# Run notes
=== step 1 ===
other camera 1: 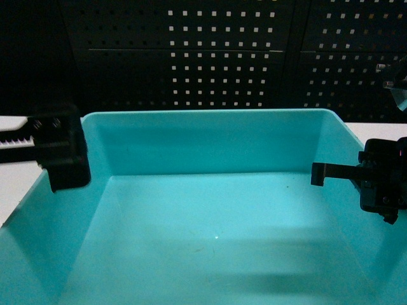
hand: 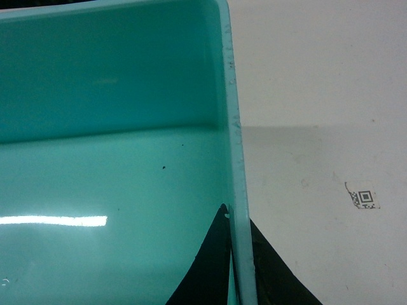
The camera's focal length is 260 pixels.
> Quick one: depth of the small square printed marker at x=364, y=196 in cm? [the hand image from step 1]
17.3 cm
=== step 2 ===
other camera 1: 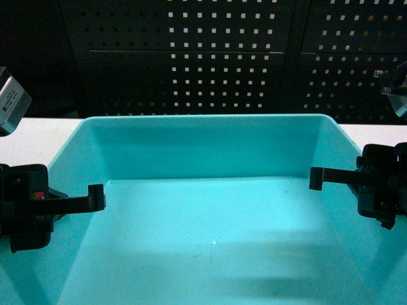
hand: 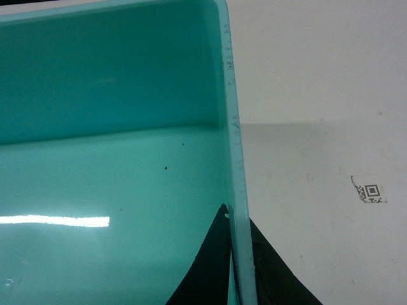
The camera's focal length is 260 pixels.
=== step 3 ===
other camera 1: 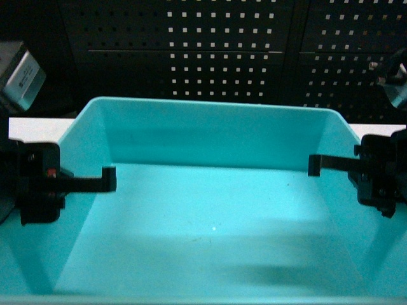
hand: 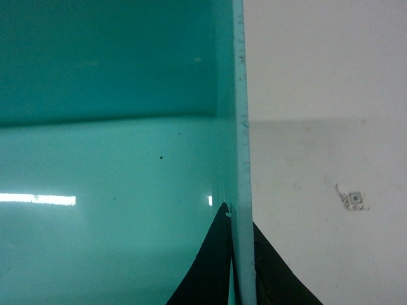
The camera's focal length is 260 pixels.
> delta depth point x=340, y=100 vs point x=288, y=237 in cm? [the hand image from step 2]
2.9 cm
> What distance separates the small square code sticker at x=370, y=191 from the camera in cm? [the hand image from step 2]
16.8 cm
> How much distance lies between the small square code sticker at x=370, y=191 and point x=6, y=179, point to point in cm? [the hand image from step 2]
25.9 cm
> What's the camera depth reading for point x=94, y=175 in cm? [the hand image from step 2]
18.1 cm
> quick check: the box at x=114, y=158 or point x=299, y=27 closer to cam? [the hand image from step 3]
The box at x=114, y=158
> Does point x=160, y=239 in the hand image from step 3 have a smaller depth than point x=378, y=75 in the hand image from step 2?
Yes
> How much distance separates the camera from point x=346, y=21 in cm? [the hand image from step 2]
22.8 cm
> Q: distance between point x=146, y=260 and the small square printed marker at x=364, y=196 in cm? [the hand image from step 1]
15.2 cm
